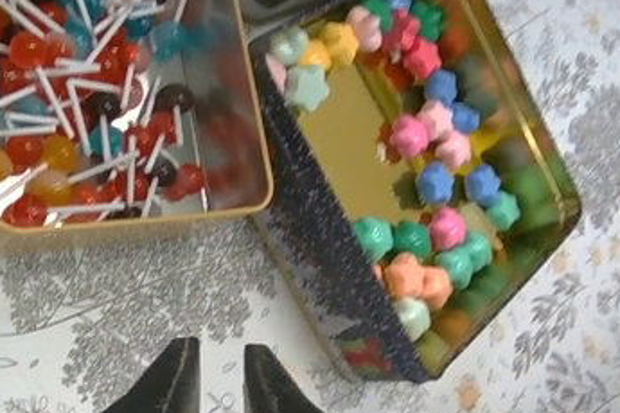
How far forward is the gold tin at (227, 144), measured from the fingertips along where the gripper points? Give it in centimeters. -> 15.3 centimetres
Would the tool's pointing direction hit within 5 centimetres of the gold tin at (227, 144)? -> no
